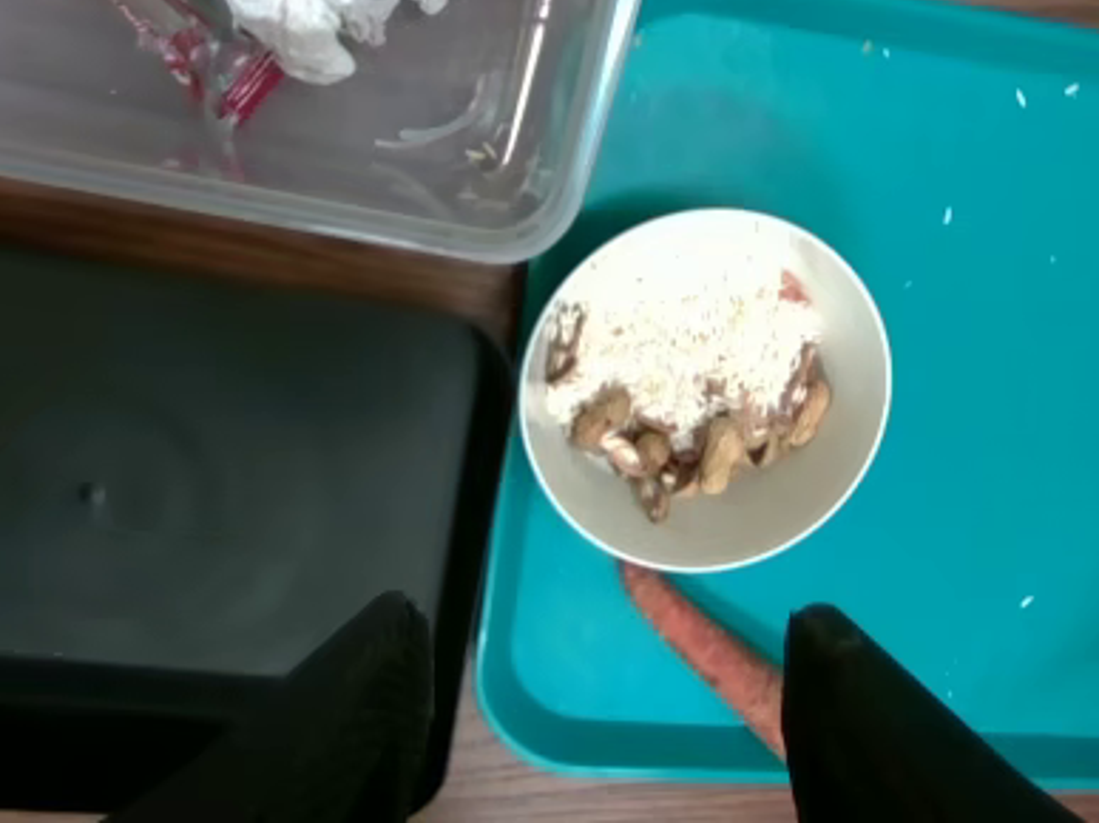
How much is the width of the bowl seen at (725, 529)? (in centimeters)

Roughly 12.1 centimeters.

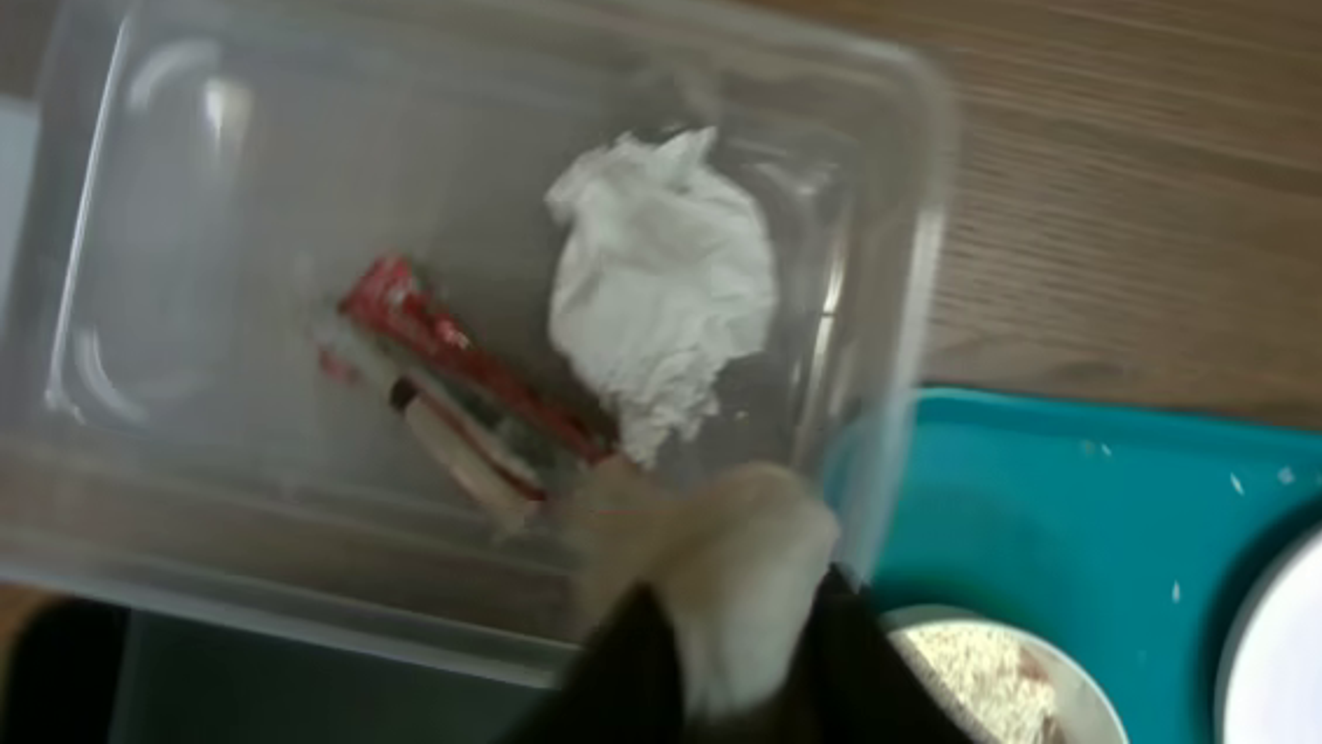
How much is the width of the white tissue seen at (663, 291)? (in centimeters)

Roughly 8.8 centimeters.

